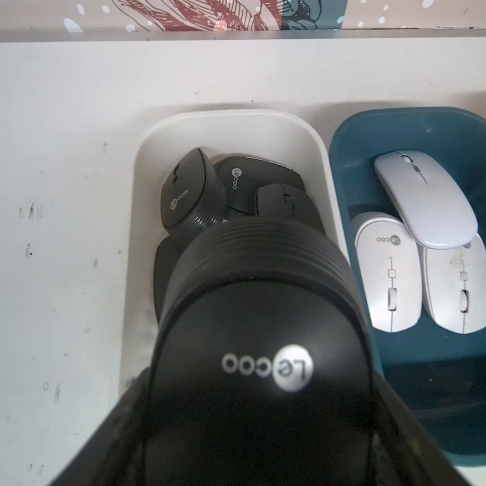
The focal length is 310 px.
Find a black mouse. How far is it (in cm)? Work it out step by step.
Position in the image: (285, 203)
Edge pixels: (256, 196), (318, 212)
Span in the image = sqrt((318 - 256)**2 + (212 - 196)**2) = 64 px
Physical span ~ 5.3 cm
Distance from the camera = focal length * physical span / span in the image = 310 * 5.3 / 64 = 25.7 cm
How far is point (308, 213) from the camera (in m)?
0.252
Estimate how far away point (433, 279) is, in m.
0.261
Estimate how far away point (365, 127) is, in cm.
28.5
